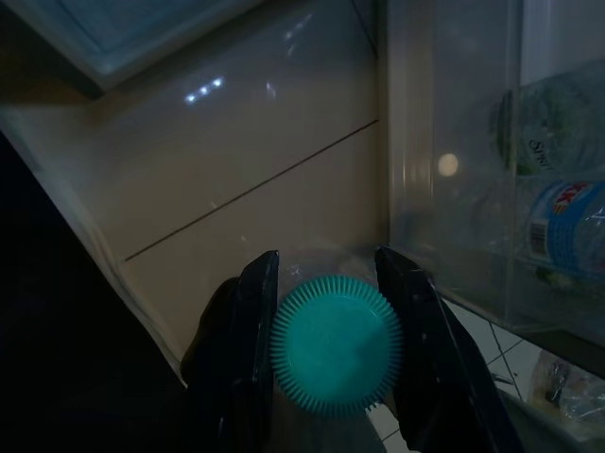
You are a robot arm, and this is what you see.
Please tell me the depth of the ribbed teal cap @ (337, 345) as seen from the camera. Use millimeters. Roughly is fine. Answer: 80 mm
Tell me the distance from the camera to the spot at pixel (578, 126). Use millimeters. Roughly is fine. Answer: 264 mm
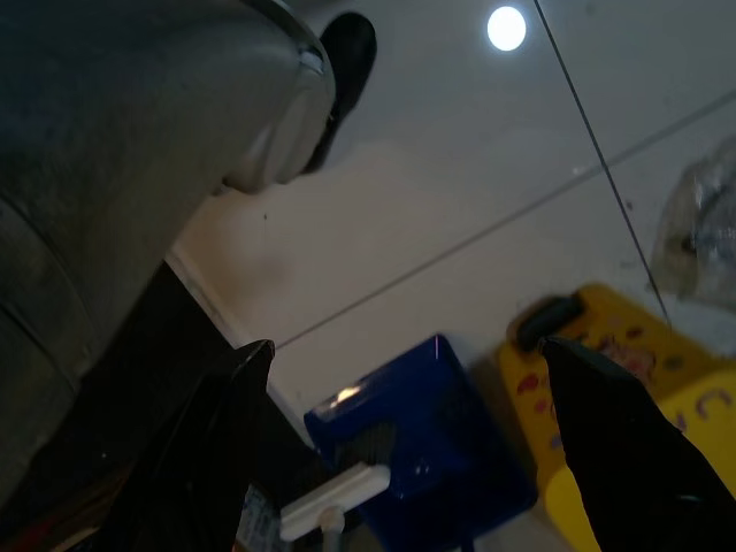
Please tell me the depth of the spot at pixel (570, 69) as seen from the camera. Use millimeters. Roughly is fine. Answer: 589 mm
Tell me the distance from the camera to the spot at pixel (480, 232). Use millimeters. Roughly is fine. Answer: 655 mm
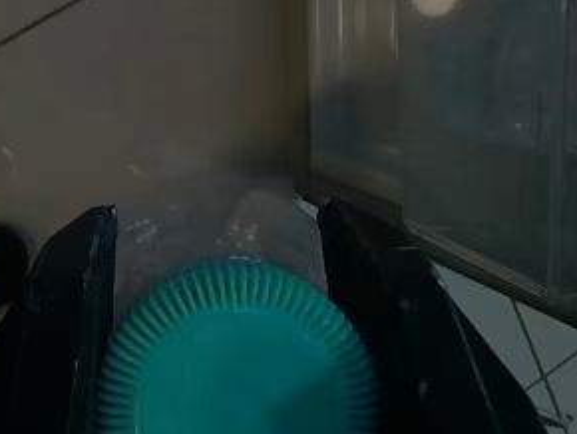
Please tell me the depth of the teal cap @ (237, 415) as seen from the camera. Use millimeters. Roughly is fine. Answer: 81 mm
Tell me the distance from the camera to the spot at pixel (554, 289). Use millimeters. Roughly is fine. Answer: 349 mm
